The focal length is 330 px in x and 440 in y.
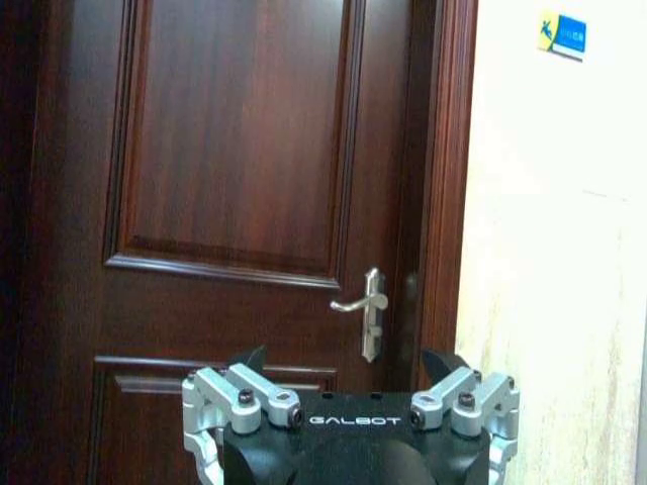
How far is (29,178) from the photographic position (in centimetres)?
55.8

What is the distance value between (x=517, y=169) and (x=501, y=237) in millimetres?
106

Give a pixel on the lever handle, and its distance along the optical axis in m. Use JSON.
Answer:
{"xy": [366, 307], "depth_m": 0.659}

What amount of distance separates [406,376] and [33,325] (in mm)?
651

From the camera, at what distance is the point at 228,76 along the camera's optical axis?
62.9 centimetres

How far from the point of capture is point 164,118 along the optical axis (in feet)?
1.999

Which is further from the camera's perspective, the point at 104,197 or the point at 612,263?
the point at 612,263

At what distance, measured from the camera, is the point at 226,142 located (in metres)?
0.629

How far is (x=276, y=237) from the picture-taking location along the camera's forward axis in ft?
2.117

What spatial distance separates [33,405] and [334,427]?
68.0 centimetres

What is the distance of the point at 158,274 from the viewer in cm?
60.7

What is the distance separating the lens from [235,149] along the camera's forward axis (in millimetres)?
632

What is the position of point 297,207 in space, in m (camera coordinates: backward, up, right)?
(-0.652, 0.058, -0.050)

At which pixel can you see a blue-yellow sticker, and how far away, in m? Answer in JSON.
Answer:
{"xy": [562, 31], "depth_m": 0.658}

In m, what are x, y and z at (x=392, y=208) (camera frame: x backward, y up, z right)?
(-0.682, 0.060, 0.144)

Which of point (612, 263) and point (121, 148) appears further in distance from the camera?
point (612, 263)

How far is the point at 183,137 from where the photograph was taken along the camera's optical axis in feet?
2.019

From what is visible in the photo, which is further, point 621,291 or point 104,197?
point 621,291

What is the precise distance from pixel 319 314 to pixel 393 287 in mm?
155
